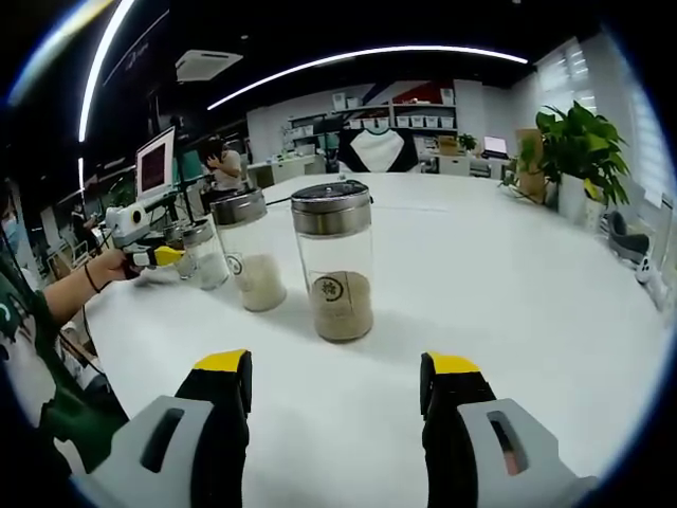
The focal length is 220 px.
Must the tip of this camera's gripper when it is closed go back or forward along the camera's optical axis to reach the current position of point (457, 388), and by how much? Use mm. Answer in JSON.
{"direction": "back", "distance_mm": 59}

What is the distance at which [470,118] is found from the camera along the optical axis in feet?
11.104

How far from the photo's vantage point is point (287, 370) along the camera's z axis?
157 millimetres

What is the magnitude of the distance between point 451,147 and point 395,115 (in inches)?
93.82

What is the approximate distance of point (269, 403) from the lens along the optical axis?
12.9 cm

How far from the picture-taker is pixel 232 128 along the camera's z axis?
5.053m

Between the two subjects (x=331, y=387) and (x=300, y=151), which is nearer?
(x=331, y=387)

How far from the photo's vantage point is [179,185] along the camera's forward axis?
4.822 feet

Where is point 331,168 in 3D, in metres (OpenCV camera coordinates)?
(-0.094, -1.606, 4.010)

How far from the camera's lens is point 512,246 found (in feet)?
0.943

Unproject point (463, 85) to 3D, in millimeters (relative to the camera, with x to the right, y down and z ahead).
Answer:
(2673, -3545, 3104)

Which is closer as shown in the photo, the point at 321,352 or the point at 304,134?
the point at 321,352

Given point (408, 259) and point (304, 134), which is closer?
point (408, 259)

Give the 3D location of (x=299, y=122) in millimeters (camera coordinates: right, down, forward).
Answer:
(-919, -3299, 4859)

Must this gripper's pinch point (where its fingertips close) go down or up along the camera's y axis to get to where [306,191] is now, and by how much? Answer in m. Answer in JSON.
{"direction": "up", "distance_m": 0.099}

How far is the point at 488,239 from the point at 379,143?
42.01 inches

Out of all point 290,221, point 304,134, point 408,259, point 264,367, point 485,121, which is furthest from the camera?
point 304,134

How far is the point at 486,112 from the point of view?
10.427 feet

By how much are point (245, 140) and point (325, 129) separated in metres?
3.202

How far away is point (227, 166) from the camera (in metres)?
1.870

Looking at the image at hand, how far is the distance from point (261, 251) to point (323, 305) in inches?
3.26

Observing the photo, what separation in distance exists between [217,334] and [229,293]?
0.242ft

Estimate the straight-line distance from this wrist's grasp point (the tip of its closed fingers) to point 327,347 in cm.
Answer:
5.7

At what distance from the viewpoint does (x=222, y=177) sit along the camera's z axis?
1.910 m

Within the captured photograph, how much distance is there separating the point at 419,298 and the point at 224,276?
250 millimetres

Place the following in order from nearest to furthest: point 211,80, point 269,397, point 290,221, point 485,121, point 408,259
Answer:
1. point 269,397
2. point 408,259
3. point 290,221
4. point 211,80
5. point 485,121

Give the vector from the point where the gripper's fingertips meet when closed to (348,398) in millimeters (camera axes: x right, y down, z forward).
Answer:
(-3, 45, 4)
